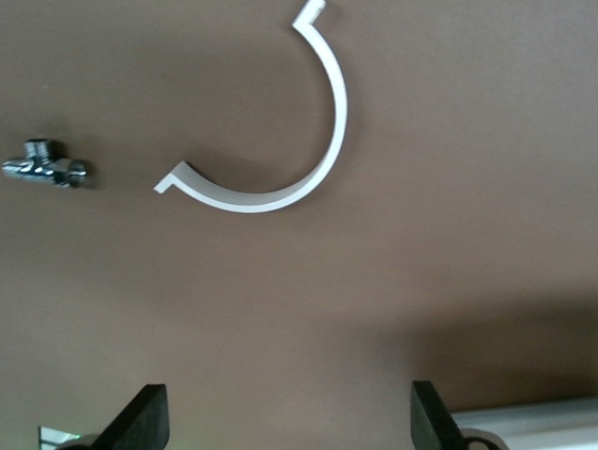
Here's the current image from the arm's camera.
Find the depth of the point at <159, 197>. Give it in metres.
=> Maybe 0.370 m.
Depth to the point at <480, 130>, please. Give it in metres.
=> 0.313 m, roughly.
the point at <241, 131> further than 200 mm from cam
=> yep
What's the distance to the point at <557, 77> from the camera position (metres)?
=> About 0.291 m.
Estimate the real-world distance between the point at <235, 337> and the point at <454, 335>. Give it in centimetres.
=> ~22.2 cm
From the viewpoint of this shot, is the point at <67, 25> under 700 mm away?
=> yep
